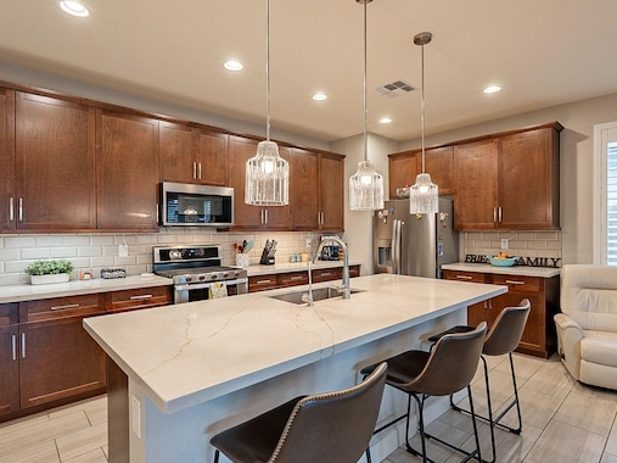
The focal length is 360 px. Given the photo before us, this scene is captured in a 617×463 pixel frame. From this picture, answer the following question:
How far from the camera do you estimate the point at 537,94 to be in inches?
145

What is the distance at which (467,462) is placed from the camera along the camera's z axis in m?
2.10

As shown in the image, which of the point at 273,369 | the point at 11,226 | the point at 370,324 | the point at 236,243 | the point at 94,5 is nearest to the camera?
the point at 273,369

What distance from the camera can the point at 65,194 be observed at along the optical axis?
2.95m

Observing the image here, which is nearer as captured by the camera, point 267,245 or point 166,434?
point 166,434

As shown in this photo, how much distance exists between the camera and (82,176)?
120 inches

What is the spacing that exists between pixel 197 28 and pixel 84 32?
79 centimetres

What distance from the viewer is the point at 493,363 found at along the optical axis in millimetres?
3614

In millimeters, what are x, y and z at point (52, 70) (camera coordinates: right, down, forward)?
(-2165, -1366, 3028)

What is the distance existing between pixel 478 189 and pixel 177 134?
11.7 ft

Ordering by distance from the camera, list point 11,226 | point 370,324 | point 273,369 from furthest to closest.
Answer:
point 11,226 > point 370,324 > point 273,369

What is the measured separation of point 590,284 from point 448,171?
2008 millimetres

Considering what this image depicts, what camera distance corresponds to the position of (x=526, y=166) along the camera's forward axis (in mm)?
4021

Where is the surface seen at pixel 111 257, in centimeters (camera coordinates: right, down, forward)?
(-191, 25, 347)

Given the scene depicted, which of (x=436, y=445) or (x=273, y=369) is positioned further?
(x=436, y=445)

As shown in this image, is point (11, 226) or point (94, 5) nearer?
point (94, 5)

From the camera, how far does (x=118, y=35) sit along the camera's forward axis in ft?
8.29

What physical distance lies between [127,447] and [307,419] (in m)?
0.96

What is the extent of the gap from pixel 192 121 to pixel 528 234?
4154mm

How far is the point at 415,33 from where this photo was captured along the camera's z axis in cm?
253

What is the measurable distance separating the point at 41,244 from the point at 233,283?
5.55ft

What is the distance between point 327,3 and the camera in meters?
2.19

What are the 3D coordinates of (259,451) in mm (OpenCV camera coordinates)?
(-162, 732, 1190)
